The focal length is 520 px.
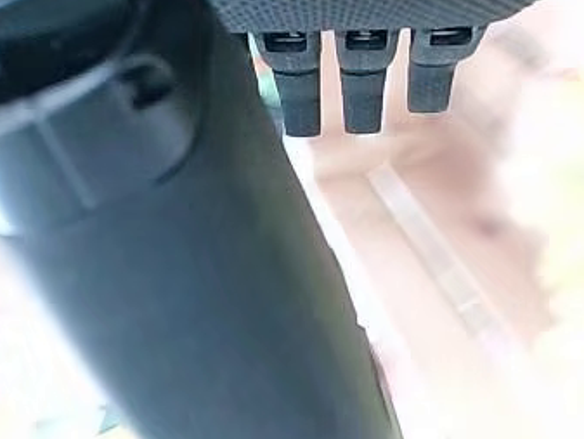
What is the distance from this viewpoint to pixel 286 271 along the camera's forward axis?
8.4 centimetres

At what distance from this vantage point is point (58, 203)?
6.6 centimetres

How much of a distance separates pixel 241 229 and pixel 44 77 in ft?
0.106

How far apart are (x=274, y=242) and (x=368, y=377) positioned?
40mm

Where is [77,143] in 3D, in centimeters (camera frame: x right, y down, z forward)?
(-2.5, -0.9, 6.2)

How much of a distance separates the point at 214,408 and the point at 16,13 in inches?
2.57

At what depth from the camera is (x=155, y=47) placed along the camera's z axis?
0.197 ft

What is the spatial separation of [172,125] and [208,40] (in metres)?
0.012

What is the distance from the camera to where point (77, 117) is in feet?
0.196

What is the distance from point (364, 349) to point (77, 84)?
7.2 centimetres

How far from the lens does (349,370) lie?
98 millimetres

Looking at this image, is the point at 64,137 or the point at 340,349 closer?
the point at 64,137

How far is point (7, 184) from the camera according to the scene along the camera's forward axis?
0.064 meters

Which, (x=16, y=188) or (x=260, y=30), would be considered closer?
(x=16, y=188)

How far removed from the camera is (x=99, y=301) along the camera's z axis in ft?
0.242

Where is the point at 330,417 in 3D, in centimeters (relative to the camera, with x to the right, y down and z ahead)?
(0.7, 3.5, 9.6)

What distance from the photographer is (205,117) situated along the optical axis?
6.7cm

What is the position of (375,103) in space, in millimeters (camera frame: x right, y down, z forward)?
(26, -37, 160)

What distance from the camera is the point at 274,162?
80 millimetres
